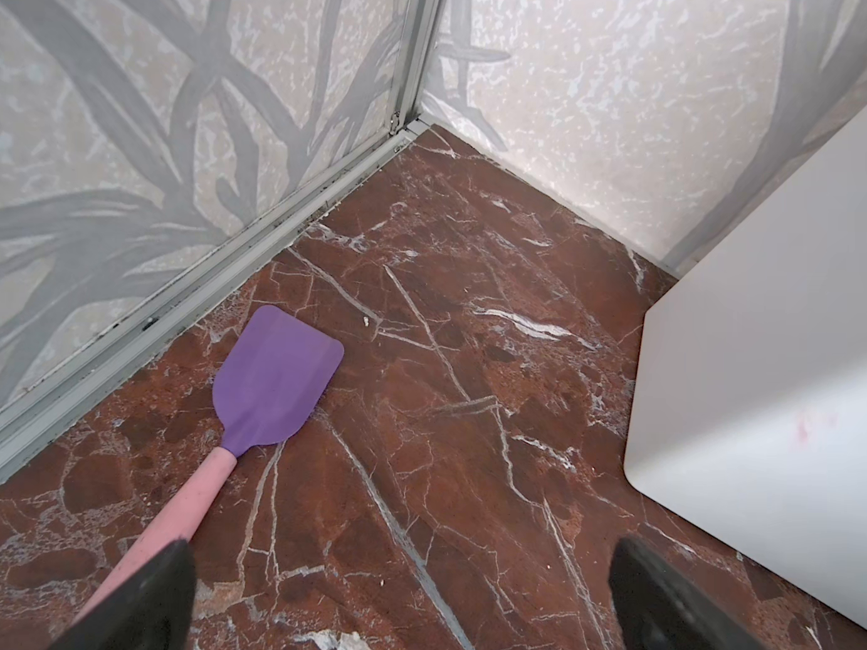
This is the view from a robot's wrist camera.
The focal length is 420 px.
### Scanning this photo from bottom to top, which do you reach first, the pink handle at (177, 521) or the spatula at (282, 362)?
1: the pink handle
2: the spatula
1

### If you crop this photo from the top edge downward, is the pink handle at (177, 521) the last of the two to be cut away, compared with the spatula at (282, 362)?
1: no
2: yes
2

